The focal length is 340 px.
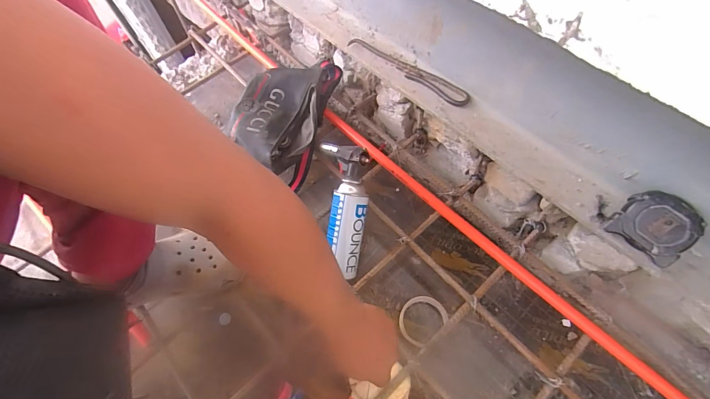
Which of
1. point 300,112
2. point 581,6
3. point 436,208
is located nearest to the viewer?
point 581,6

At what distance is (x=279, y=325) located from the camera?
2.202 ft

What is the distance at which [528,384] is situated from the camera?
0.571 m

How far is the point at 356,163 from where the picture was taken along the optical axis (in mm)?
627

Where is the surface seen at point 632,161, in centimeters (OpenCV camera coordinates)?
(38.2, -5.2, 46.9)

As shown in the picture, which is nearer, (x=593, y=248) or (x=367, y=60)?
(x=593, y=248)

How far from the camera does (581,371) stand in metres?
0.585

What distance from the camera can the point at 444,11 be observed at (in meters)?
0.528

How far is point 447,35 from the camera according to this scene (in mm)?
566

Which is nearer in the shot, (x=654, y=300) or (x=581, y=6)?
(x=581, y=6)

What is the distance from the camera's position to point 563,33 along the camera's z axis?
0.322 metres

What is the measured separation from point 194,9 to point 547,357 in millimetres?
1675

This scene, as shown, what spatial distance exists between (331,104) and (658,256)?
735 mm

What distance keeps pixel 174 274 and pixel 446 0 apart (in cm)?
61.2

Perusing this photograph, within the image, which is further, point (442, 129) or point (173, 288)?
point (442, 129)

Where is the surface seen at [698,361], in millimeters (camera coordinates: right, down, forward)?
(587, 276, 581)

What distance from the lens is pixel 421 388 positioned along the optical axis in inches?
22.90

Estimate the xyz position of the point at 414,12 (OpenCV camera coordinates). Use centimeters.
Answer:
(10.3, -32.3, 59.0)

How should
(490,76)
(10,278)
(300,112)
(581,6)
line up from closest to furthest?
(10,278) < (581,6) < (490,76) < (300,112)

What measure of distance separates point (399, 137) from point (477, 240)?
32.0cm

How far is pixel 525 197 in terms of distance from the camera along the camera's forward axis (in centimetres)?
64.0

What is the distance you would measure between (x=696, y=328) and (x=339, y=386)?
1.931 ft

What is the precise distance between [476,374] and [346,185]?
1.318 ft
